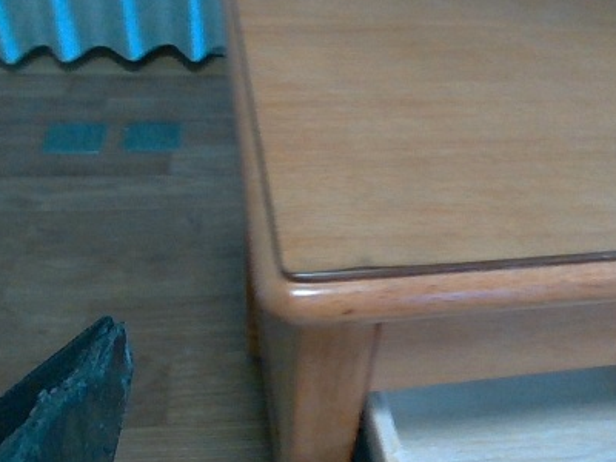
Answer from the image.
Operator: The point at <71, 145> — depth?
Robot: Roughly 134.8 cm.
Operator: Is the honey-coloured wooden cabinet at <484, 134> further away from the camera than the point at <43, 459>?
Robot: Yes
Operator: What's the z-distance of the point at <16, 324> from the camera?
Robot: Its depth is about 91.9 cm.
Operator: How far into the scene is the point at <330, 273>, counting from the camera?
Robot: About 26.6 cm from the camera.
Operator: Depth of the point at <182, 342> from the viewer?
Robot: That's 90.8 cm.
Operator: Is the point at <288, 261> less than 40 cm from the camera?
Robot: Yes
